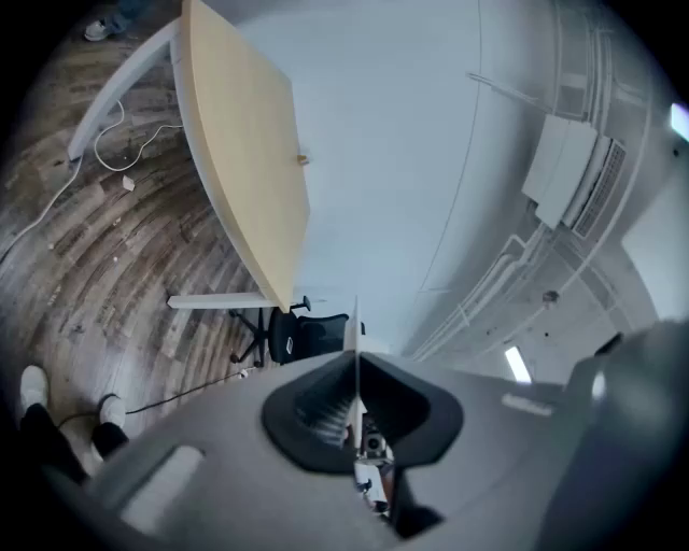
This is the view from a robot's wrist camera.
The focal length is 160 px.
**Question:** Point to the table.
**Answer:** (242,140)

